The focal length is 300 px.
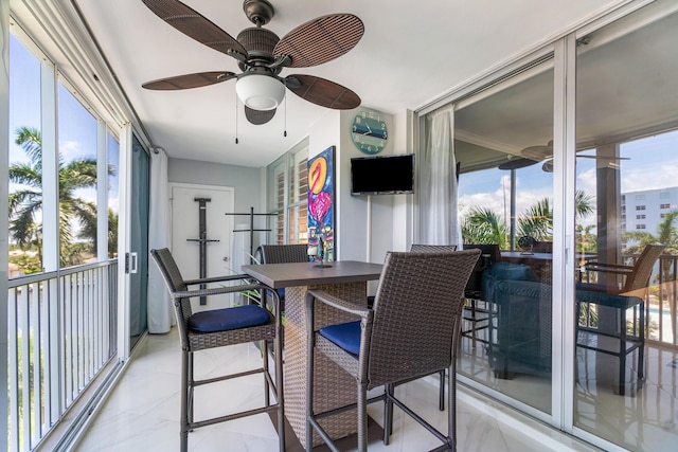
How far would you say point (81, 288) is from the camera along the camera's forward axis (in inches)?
91.5

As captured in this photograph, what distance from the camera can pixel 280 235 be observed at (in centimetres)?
482

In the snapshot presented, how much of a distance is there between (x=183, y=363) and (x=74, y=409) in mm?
1300

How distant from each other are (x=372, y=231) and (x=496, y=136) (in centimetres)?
135

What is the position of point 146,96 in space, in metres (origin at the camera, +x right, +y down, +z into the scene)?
(-1.70, -1.14, 2.65)

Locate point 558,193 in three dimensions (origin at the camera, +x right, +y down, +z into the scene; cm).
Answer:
(137, -20, 186)

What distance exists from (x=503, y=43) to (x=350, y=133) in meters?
1.39

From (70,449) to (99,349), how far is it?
1.17 m

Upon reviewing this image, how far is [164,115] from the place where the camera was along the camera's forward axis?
121 inches

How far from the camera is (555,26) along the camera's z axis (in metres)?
1.79

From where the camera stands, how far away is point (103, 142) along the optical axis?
267 centimetres

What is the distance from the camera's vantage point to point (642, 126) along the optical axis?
1.59 meters

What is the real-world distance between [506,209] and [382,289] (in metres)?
1.63

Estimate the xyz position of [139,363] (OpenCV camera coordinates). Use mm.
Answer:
(-1918, 1323, 2881)

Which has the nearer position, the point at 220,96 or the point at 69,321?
the point at 69,321

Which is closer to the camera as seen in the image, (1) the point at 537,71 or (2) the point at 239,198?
(1) the point at 537,71

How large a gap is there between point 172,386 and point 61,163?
1846 mm

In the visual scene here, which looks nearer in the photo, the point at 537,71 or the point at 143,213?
the point at 537,71

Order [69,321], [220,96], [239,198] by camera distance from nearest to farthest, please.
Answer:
[69,321] → [220,96] → [239,198]

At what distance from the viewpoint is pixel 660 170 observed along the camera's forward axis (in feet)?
4.98

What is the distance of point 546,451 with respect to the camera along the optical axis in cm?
171

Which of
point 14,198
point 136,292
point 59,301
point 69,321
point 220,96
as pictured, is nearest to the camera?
point 14,198

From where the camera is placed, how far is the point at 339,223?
2.89 meters
